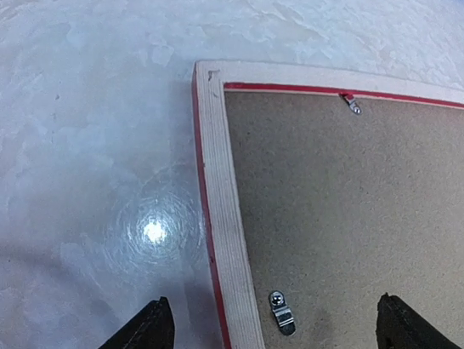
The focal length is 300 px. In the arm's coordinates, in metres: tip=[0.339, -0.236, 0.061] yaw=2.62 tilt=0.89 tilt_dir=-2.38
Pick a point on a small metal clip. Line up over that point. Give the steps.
Small metal clip: pixel (283, 315)
Spot straight below the gripper: (246, 308)
Offset right in the picture ≈ 0.020 m
Offset up in the picture ≈ -0.005 m
Picture right, in the arm's axes = (cos(yaw), sin(yaw)) = (cos(2.62), sin(2.62)) = (-0.867, 0.498)
Picture up, in the arm's axes = (-sin(yaw), cos(yaw)) = (-0.498, -0.867)
Move = offset right · picture right + offset up · picture up = 0.020 · (-0.867, 0.498) + (-0.005) · (-0.498, -0.867) = (-0.015, 0.014) m
New position = tip + move = (0.339, -0.236) + (-0.015, 0.014) = (0.324, -0.222) m
Length of the move = √((-0.015)² + 0.014²) = 0.021 m
Lined up to begin with (within 0.02 m)? 0.021 ≥ 0.02, so no
